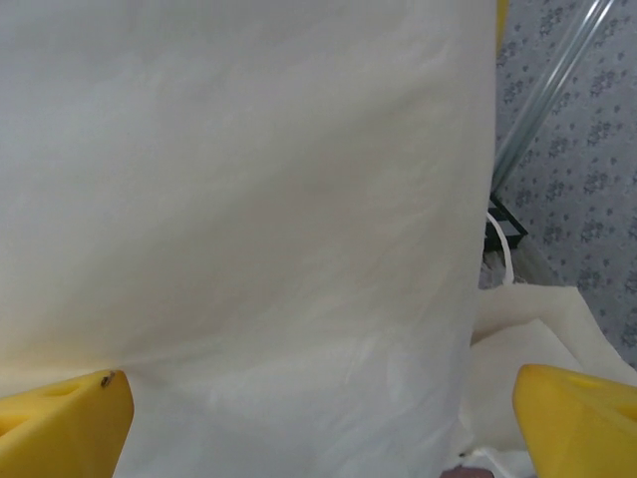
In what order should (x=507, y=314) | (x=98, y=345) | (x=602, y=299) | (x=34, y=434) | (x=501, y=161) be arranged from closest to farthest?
(x=34, y=434) < (x=98, y=345) < (x=507, y=314) < (x=602, y=299) < (x=501, y=161)

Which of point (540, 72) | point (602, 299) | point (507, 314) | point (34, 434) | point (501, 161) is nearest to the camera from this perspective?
point (34, 434)

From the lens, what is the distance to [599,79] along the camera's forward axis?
0.680 meters

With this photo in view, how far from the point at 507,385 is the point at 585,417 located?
243 millimetres

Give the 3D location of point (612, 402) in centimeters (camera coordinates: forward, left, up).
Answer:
(7.0, -5.4, -3.0)

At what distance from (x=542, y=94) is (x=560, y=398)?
2.823 feet

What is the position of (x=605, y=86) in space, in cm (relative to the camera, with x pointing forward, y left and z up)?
(67.0, -49.9, 26.5)

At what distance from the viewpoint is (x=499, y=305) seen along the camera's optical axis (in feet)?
1.018

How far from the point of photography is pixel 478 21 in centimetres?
7.3

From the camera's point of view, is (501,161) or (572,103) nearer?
(572,103)

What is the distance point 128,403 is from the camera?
0.306ft

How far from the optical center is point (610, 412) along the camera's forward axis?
67 millimetres

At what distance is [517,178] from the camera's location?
0.872m

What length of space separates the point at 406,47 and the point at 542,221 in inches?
33.65

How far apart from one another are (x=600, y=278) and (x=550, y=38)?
0.441 meters

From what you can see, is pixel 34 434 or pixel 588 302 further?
pixel 588 302

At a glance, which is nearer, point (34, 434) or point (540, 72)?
point (34, 434)

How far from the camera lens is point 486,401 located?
273mm

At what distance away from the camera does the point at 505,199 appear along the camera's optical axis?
2.972 feet

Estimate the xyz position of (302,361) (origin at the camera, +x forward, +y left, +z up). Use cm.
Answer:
(10.8, 0.4, -3.4)

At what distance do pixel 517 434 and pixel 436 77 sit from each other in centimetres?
28.2

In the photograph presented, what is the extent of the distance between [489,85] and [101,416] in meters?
0.108

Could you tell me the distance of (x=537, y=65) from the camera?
0.737m
